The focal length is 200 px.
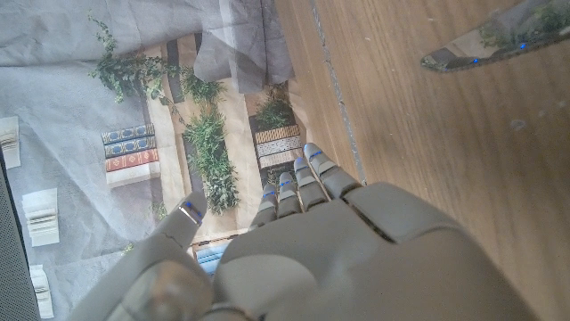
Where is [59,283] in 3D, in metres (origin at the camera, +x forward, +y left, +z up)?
(0.505, 0.560, -0.276)

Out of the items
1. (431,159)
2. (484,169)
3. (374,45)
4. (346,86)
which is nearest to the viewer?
(484,169)

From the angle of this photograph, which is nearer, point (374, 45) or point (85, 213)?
point (374, 45)

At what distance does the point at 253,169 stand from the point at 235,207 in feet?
0.333

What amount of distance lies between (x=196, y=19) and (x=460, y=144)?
67.8 cm

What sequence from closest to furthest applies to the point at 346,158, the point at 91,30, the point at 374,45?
the point at 374,45 → the point at 346,158 → the point at 91,30

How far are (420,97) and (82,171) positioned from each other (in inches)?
29.00

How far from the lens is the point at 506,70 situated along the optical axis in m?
0.088

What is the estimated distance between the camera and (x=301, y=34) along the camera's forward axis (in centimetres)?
38.4

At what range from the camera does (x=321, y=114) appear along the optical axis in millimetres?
403

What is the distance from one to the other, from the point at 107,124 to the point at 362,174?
0.641 m

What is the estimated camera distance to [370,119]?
21.6 cm

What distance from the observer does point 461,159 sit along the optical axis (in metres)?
0.121

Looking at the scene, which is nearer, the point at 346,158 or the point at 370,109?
the point at 370,109

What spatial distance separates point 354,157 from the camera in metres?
0.288

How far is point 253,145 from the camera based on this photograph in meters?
0.527

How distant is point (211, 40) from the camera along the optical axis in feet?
1.872

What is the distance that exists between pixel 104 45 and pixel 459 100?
814mm

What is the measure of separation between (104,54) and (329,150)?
67.9 cm

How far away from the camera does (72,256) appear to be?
506 millimetres

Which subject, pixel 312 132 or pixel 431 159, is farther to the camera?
pixel 312 132

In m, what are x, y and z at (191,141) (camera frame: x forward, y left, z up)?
(0.531, 0.238, 0.058)

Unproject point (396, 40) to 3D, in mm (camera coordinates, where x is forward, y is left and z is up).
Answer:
(147, -86, 84)
